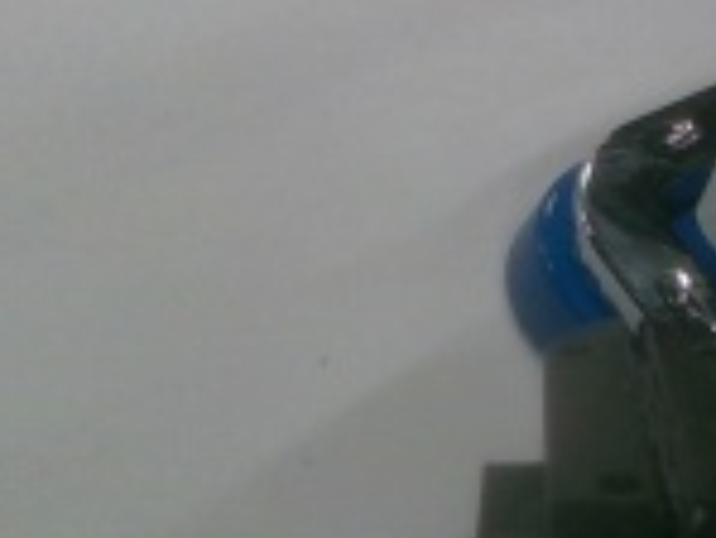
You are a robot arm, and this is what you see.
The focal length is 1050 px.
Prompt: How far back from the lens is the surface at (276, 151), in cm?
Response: 13.3 cm, roughly.

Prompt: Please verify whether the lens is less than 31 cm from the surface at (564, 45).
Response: yes

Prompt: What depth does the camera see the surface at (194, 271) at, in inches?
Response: Maybe 4.8 in.

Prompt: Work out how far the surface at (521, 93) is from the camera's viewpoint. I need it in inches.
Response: I'd estimate 5.5 in.

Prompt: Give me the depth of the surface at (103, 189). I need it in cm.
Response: 12.9 cm or so.

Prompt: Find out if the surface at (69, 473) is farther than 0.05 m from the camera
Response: yes

